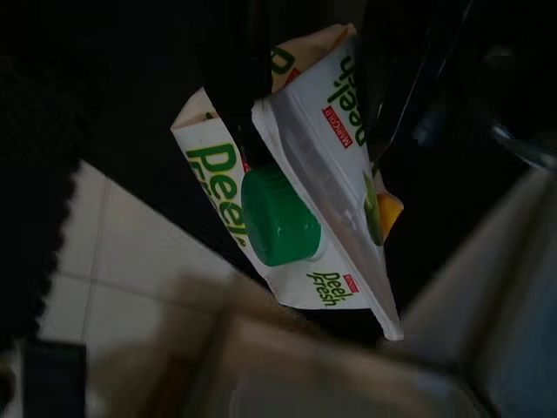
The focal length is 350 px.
Prompt: Which sits further from the lens, point (x=187, y=221) or point (x=381, y=214)?
[1] point (x=381, y=214)
[2] point (x=187, y=221)
Response: 2

Prompt: What's the distance from my viewpoint to point (x=278, y=199)?
[1] 7.7 cm
[2] 11.9 cm
[3] 18.5 cm
[4] 4.9 cm
Response: 1

Prompt: Work out whether point (x=365, y=232) or point (x=68, y=275) is the more distant one.
[1] point (x=68, y=275)
[2] point (x=365, y=232)
Response: 1

Prompt: How far away from the viewer does point (x=217, y=20) sit?
[1] 3.3 cm
[2] 6.0 cm
Response: 2

Prompt: what is distance of point (x=83, y=185) to the camera
[1] 135.4 cm
[2] 68.7 cm
Response: 2

